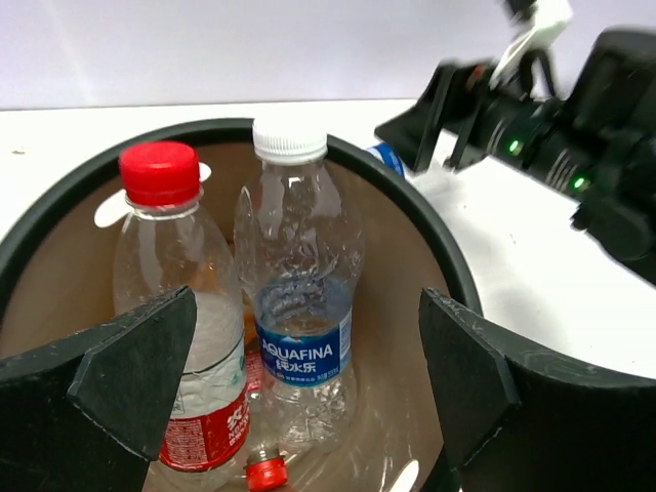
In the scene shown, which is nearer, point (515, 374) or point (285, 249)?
point (515, 374)

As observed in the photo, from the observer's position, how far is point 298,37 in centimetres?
44.6

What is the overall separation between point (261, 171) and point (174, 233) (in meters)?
0.05

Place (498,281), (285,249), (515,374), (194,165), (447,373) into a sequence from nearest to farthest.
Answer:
(515,374) < (447,373) < (194,165) < (285,249) < (498,281)

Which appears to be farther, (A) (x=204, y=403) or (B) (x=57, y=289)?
(A) (x=204, y=403)

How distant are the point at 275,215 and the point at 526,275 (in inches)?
15.68

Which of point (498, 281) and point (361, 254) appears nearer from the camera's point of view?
point (361, 254)

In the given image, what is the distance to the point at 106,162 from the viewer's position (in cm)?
17.2

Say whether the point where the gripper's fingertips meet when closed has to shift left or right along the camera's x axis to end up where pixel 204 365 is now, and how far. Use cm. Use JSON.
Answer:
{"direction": "left", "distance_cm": 5.3}

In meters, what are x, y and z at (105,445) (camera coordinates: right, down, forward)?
(-0.048, 0.044, 0.089)

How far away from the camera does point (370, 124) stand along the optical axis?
536mm

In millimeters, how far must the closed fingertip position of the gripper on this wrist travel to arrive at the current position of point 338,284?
60

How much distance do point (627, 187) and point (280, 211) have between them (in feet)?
0.78

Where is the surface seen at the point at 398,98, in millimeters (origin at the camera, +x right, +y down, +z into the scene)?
(109, -212, 562)

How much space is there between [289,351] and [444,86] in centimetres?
23.9

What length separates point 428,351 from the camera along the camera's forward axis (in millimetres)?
135

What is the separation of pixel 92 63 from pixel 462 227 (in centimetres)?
45.5

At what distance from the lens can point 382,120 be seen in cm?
54.3

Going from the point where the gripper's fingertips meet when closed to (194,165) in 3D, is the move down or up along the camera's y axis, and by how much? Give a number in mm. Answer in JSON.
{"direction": "up", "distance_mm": 52}

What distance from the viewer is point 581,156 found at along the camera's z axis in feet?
0.97

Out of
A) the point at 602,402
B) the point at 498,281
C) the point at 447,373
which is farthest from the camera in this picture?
the point at 498,281

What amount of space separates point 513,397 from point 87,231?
0.18m

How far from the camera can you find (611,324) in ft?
1.54

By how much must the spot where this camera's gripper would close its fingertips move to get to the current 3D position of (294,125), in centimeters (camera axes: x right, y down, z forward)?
(-0.5, -6.8, 1.6)

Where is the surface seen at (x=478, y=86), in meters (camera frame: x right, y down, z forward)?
(0.128, -0.132, 0.324)

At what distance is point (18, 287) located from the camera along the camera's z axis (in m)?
0.15

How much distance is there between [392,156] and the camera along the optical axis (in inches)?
17.01
